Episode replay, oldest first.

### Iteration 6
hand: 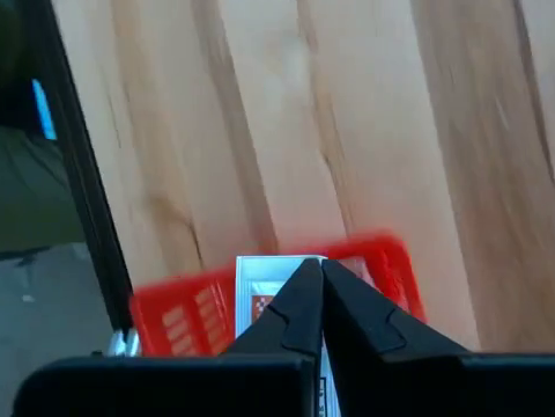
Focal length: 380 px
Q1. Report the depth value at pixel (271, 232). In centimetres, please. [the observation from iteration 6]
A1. approx. 20.3 centimetres

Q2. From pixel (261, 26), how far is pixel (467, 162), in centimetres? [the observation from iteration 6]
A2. approx. 12.1 centimetres


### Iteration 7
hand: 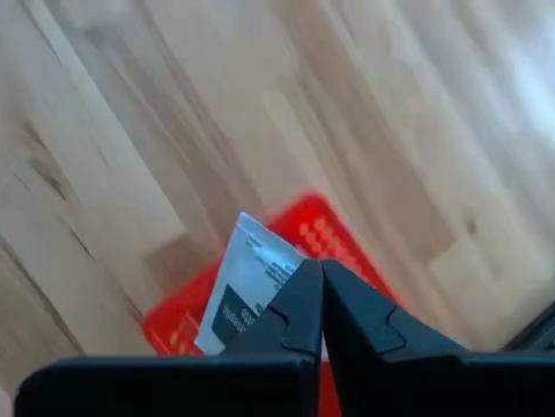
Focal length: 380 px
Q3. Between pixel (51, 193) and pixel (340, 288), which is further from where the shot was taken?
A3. pixel (51, 193)

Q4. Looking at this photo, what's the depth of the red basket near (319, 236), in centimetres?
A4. approx. 25.8 centimetres

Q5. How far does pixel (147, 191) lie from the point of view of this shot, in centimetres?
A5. approx. 24.6 centimetres


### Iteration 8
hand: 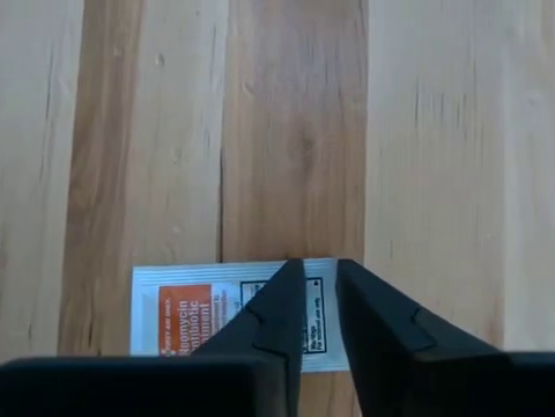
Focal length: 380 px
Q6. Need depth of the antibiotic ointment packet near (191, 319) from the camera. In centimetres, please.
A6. approx. 9.1 centimetres

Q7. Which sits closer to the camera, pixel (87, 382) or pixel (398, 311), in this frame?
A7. pixel (87, 382)

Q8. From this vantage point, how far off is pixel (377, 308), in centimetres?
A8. approx. 7.3 centimetres


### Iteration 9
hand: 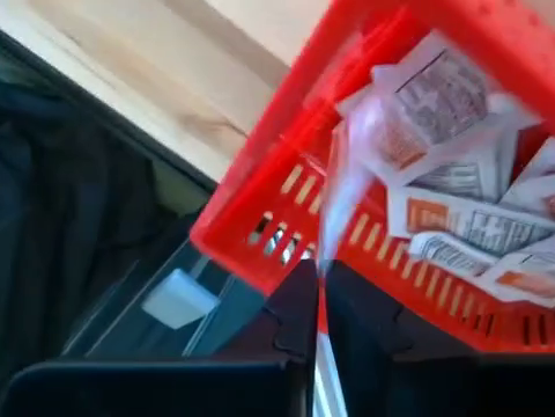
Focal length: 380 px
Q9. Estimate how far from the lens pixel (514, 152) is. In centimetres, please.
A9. approx. 10.6 centimetres

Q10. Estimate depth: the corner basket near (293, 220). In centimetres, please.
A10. approx. 15.4 centimetres


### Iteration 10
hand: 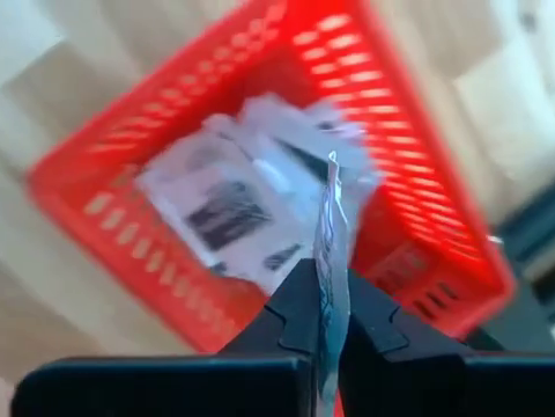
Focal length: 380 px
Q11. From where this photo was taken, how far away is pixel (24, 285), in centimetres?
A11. approx. 17.5 centimetres

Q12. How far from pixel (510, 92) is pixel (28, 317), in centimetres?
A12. approx. 26.9 centimetres

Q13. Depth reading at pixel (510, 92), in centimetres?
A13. approx. 19.6 centimetres


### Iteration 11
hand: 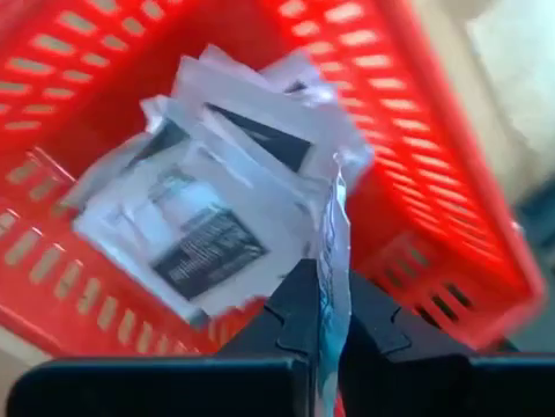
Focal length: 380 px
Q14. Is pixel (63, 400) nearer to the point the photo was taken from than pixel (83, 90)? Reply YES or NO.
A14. YES

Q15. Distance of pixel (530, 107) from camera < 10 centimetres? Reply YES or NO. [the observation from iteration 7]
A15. NO

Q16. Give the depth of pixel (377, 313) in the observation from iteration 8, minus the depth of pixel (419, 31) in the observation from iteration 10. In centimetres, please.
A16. -10.4 centimetres

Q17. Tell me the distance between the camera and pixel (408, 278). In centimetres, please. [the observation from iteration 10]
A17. approx. 18.7 centimetres

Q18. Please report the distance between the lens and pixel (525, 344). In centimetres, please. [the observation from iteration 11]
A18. approx. 20.2 centimetres

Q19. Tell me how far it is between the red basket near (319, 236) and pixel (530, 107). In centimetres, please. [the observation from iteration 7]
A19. approx. 23.0 centimetres

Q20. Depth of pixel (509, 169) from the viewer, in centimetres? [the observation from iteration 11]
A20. approx. 17.6 centimetres

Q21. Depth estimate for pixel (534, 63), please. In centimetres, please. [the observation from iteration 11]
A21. approx. 15.8 centimetres

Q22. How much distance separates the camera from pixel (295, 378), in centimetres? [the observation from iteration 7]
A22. approx. 3.5 centimetres

